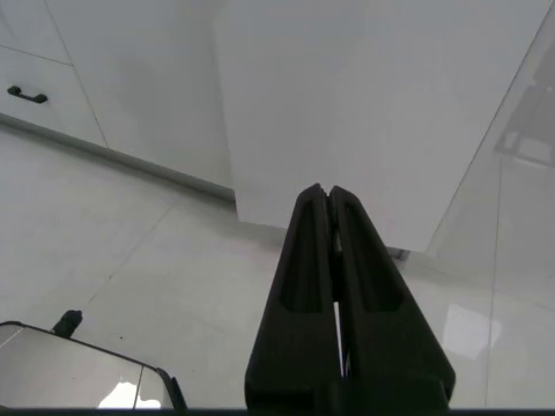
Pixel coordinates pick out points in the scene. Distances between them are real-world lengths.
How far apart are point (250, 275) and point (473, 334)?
1.590 ft

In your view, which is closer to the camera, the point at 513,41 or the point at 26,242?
the point at 513,41

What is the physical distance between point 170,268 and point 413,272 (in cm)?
55.0

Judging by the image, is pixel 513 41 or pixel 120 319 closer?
pixel 513 41

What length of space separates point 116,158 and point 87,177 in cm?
9.2

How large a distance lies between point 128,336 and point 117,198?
1.297 ft

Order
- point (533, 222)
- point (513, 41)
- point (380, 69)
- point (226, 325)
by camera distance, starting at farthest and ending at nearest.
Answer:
point (533, 222) → point (226, 325) → point (380, 69) → point (513, 41)

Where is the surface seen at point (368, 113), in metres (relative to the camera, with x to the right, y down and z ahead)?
(0.144, -0.149, 0.587)

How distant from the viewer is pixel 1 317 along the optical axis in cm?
78.5

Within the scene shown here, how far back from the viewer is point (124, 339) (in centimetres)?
74.7

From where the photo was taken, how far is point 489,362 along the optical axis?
2.318ft

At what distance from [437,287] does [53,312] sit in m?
0.811

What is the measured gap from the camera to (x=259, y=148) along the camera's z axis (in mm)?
744

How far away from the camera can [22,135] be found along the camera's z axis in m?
1.179

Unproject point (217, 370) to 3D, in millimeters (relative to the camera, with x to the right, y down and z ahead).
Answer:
(-109, 302, 704)

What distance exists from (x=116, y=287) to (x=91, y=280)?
0.059 metres

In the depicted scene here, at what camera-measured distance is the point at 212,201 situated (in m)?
0.997

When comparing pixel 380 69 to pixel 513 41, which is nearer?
pixel 513 41

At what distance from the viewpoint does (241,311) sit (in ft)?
2.573

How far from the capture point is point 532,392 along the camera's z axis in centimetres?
66.9

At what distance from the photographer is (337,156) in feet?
2.215

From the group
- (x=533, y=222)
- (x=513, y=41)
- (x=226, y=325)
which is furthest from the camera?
(x=533, y=222)

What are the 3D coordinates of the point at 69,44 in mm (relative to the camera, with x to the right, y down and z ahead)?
(-408, -324, 765)
